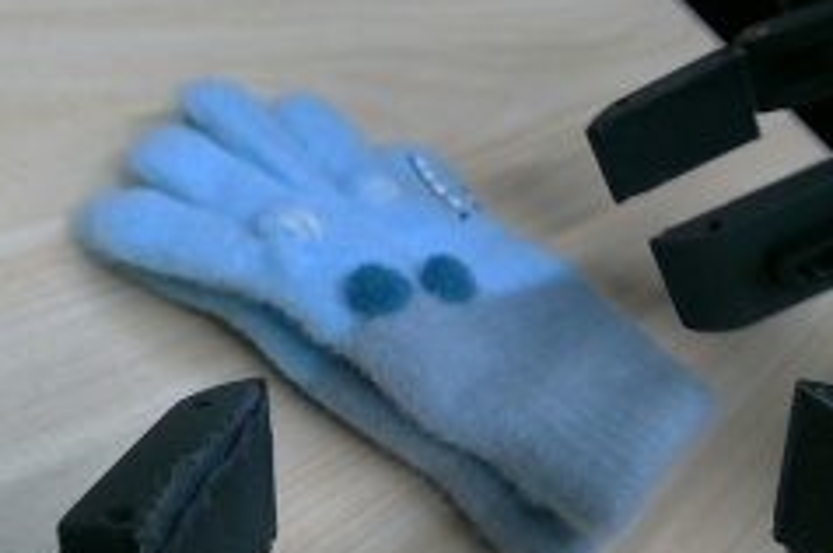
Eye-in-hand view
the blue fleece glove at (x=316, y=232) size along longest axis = 13 cm
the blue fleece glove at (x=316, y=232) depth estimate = 15 cm
